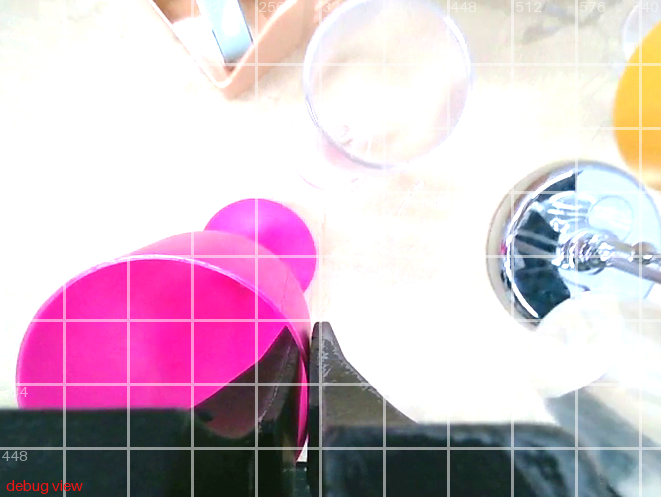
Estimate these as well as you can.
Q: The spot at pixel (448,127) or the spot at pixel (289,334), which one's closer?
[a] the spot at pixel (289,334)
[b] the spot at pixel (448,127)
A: a
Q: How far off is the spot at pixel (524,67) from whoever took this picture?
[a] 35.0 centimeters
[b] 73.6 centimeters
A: a
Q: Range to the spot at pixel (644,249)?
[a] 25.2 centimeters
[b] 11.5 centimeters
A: a
